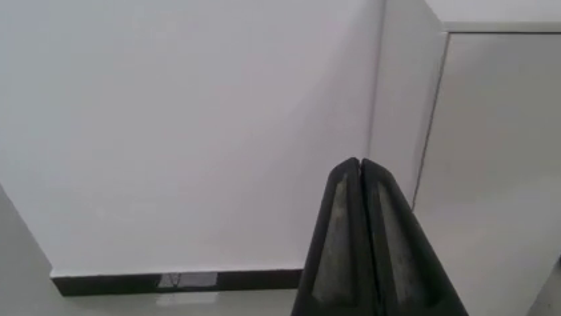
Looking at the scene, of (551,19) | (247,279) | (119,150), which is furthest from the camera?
(247,279)

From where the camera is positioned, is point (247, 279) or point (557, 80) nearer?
point (557, 80)

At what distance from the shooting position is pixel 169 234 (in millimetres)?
859

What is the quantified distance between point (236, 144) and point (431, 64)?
0.397 metres

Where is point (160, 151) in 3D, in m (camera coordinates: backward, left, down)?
(-0.741, 0.196, -0.009)

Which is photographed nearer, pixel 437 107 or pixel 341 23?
pixel 437 107

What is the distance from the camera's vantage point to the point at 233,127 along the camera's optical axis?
2.331 ft

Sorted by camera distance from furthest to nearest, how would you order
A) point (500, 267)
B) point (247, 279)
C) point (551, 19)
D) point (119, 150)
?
point (247, 279), point (119, 150), point (500, 267), point (551, 19)

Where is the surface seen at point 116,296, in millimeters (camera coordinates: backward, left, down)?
(-954, 354, 301)

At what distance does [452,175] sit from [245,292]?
24.01 inches

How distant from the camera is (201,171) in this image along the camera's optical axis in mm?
765

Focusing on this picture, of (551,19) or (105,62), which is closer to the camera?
(551,19)

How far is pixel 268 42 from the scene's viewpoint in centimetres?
62.7

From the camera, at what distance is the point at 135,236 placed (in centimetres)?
86.4

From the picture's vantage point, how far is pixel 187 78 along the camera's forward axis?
662mm

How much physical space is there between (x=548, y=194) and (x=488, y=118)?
0.489ft

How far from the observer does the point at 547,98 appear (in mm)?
414

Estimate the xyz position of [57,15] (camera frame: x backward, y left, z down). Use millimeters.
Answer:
(-612, 289, -185)

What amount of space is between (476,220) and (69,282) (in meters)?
0.818

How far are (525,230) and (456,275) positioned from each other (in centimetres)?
11.3

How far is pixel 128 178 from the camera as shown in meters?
0.775

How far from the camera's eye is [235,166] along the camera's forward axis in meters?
0.759

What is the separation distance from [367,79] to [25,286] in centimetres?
86.0
